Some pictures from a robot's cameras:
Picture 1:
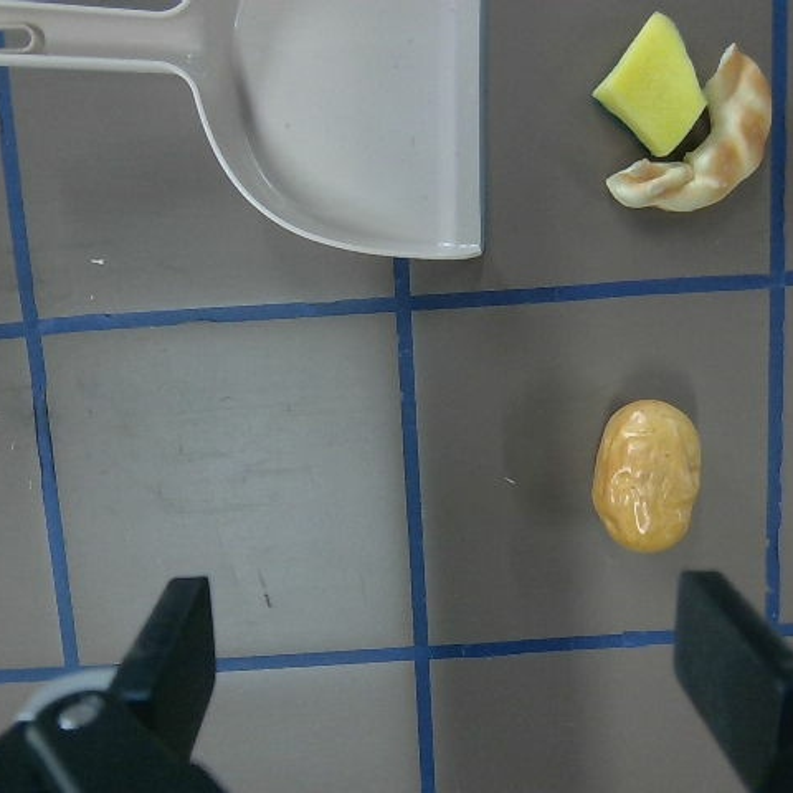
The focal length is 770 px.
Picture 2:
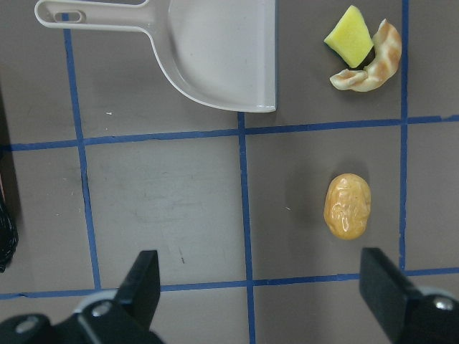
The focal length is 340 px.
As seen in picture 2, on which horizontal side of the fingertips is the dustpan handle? Left
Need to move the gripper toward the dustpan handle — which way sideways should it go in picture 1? Left
